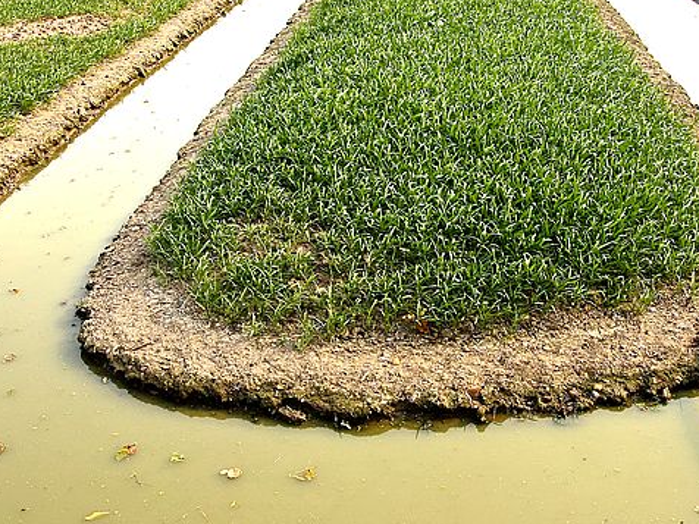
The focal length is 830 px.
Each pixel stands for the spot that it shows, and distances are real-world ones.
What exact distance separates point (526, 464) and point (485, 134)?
11.4 ft

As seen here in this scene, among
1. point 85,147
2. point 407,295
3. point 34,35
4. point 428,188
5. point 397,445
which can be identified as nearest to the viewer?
point 397,445

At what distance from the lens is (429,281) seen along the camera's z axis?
5261mm

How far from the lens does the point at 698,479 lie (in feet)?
13.0

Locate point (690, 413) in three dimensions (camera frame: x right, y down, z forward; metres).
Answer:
(1.89, 0.84, 4.44)

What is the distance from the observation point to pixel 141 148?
8926mm

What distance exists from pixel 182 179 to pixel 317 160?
1173mm

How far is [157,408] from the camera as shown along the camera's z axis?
15.9 feet

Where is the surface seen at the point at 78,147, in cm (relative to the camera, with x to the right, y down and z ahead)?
(-282, -119, 910)

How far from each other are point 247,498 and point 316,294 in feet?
5.22

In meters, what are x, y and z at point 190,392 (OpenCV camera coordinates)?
(-0.90, 0.75, 4.83)

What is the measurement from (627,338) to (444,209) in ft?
5.36

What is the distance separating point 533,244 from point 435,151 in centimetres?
161

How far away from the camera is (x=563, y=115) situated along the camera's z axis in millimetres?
7240

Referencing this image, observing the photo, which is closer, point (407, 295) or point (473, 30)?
point (407, 295)

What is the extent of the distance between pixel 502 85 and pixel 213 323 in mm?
4223

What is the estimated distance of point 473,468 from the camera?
4.17 meters

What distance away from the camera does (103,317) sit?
5.56 metres

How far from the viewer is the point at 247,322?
17.2 ft

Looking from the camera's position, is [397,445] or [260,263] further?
[260,263]

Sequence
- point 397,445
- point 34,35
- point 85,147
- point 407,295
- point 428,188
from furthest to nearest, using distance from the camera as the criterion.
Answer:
point 34,35 > point 85,147 > point 428,188 > point 407,295 > point 397,445

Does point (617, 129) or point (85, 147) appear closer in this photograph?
point (617, 129)

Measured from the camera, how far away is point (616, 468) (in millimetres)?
4070
